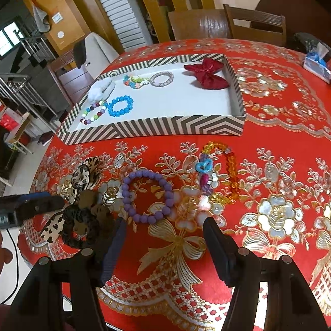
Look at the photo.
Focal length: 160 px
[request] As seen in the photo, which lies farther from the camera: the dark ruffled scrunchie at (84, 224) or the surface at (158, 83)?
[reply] The surface at (158, 83)
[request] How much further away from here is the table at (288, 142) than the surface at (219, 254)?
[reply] Approximately 97 mm
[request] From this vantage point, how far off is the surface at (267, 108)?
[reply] Approximately 211 mm
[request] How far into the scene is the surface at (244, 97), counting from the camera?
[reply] Approximately 235 mm
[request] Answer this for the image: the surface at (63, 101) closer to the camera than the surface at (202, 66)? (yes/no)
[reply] No
